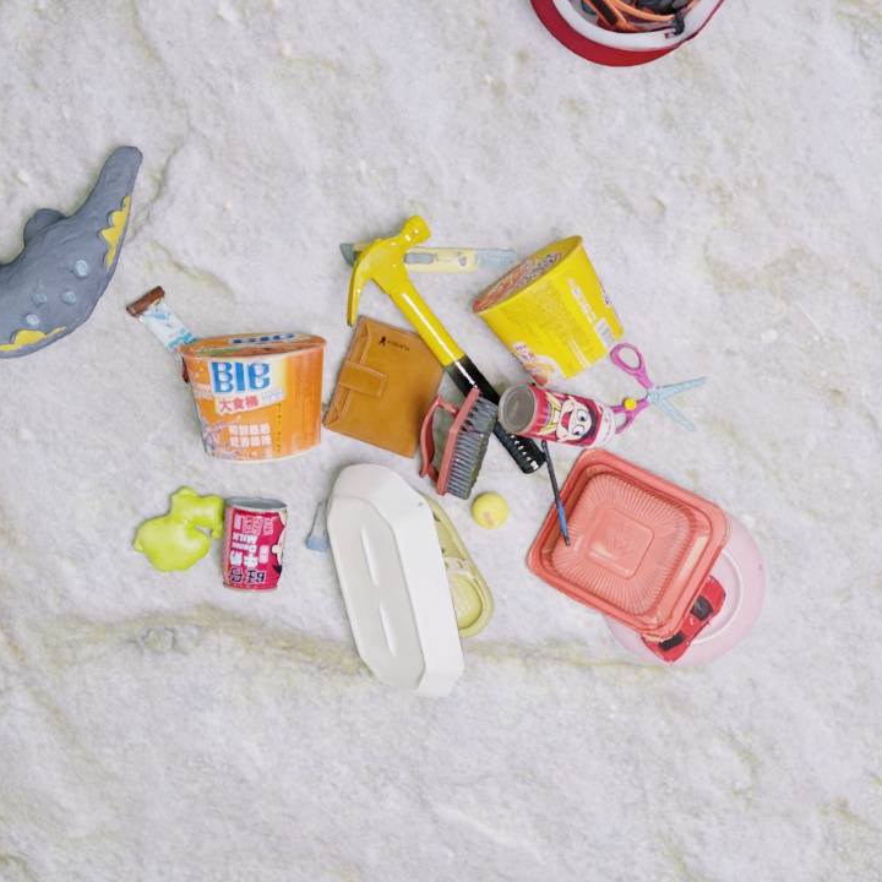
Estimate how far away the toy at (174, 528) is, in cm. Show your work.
Edges: (150, 561), (219, 496)
Physical span across the view: about 10.4 cm
Span in pixels = sqrt((219 - 150)^2 + (561 - 496)^2) = 95 px
Focal length: about 1120 px
Distance = focal length * physical span / span in pixels = 1120 * 10.4 / 95 = 122.6 cm
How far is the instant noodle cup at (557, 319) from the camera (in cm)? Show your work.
Edges: (472, 311), (582, 238)
Physical span across the view: about 13.7 cm
Span in pixels = sqrt((582 - 472)^2 + (311 - 238)^2) = 132 px
Distance = focal length * physical span / span in pixels = 1120 * 13.7 / 132 = 116.2 cm
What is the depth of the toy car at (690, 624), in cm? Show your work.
Edges: (656, 655), (724, 588)
Physical span across the view: about 10.4 cm
Span in pixels = sqrt((724 - 656)^2 + (655 - 588)^2) = 95 px
Distance = focal length * physical span / span in pixels = 1120 * 10.4 / 95 = 122.6 cm
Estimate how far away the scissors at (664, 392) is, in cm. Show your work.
Edges: (615, 346), (694, 430)
Physical span across the view: about 12.8 cm
Span in pixels = sqrt((694 - 615)^2 + (430 - 346)^2) = 115 px
Distance = focal length * physical span / span in pixels = 1120 * 12.8 / 115 = 124.7 cm
